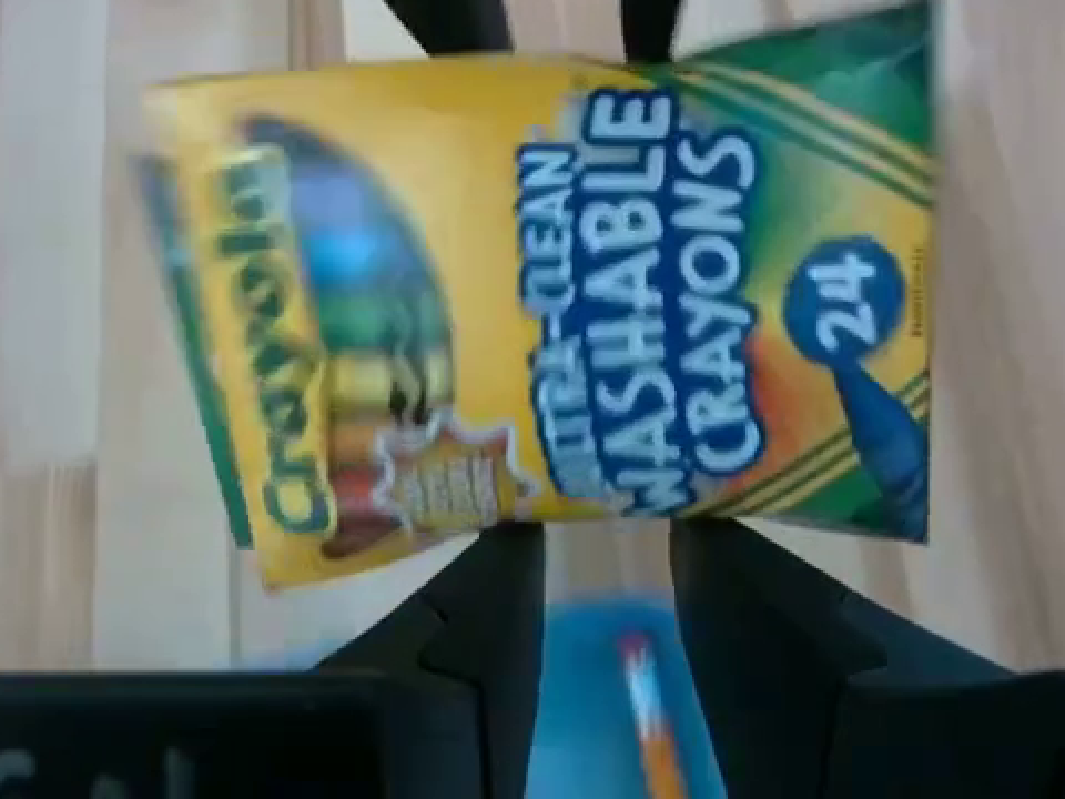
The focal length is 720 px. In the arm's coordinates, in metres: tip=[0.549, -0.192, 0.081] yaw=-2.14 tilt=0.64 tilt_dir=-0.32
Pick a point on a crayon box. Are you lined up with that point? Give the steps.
Crayon box: pixel (555, 311)
Where the gripper would land if lowered vertically: (606, 532)
Error right in the picture ≈ -0.001 m
Error up in the picture ≈ 0.017 m
Picture right, in the arm's axes = (cos(yaw), sin(yaw)) = (cos(-2.14), sin(-2.14)) = (-0.539, -0.842)
Picture up, in the arm's axes = (-sin(yaw), cos(yaw)) = (0.842, -0.539)
Move = error right * picture right + error up * picture up = -0.001 * (-0.539, -0.842) + 0.017 * (0.842, -0.539) = (0.015, -0.008) m
Target = tip + move = (0.549, -0.192) + (0.015, -0.008) = (0.564, -0.200) m
Distance to move = sqrt(0.015^2 + (-0.008)^2) = 0.017 m
Lined up (within 0.02 m)? 0.017 < 0.02, so yes
